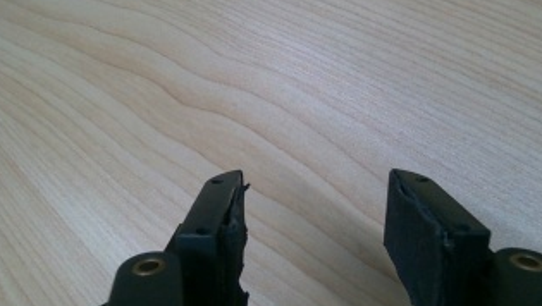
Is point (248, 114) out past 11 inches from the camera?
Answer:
no
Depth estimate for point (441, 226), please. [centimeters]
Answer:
approximately 7.0 centimeters
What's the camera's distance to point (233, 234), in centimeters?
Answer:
approximately 8.0 centimeters
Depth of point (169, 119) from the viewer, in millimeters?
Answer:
approximately 164 millimeters
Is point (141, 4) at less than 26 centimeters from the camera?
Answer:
yes
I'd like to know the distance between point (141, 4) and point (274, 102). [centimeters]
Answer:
approximately 9.3 centimeters
